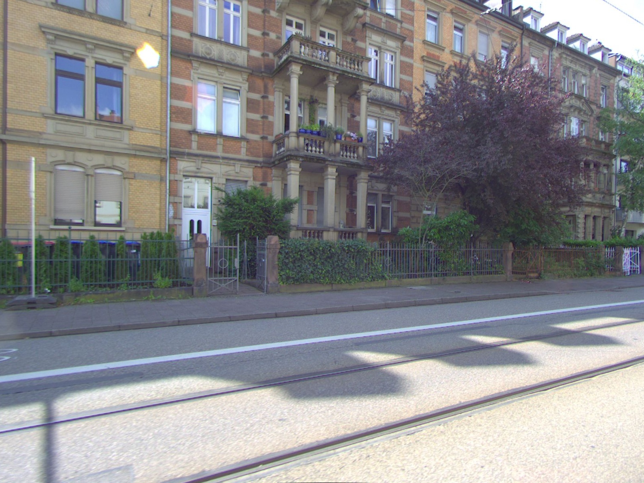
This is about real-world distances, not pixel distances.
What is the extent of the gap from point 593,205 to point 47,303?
31.9 m

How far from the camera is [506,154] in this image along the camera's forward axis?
1342 cm

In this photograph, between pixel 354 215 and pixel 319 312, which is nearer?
pixel 319 312

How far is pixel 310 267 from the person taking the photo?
11.8 metres

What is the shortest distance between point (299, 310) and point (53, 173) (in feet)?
35.0

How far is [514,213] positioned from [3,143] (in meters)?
18.4

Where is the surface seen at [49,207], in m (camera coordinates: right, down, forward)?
(-9.29, -1.12, 13.66)

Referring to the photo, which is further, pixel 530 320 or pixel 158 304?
pixel 158 304

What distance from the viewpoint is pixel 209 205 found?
16.5 metres

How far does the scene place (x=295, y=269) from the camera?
37.7ft

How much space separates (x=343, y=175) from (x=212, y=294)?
1084cm

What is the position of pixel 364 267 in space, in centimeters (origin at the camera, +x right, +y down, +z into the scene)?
(141, 83, 1300)

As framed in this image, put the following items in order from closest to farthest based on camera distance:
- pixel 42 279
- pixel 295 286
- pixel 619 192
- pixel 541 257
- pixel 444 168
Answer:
pixel 42 279
pixel 295 286
pixel 444 168
pixel 541 257
pixel 619 192

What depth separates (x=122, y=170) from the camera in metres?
14.6

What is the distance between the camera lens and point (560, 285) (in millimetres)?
14850

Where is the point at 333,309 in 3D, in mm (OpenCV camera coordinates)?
(254, 1505, 9154)

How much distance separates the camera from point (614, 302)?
10592 millimetres

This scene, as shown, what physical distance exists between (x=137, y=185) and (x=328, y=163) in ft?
24.6

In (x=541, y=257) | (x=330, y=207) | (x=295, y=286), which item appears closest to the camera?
(x=295, y=286)

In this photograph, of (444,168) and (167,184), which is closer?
(444,168)

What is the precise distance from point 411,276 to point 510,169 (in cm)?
487

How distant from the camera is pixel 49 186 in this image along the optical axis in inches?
537

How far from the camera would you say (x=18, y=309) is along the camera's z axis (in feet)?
25.5
